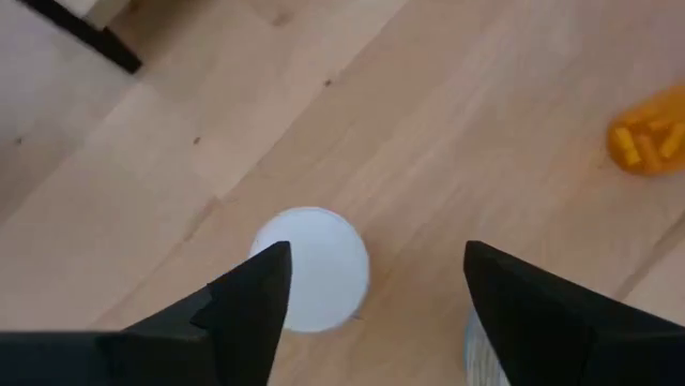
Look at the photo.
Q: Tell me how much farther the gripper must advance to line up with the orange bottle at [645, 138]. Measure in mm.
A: Still 80 mm.
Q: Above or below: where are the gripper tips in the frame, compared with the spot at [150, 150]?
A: In the frame, the gripper tips are below the spot at [150, 150].
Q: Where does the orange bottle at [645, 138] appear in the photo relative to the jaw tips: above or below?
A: In the photo, the orange bottle at [645, 138] is above the jaw tips.
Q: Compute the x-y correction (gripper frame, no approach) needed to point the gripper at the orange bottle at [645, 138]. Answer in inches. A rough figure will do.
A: Go 6 in to the right and 1 in up.
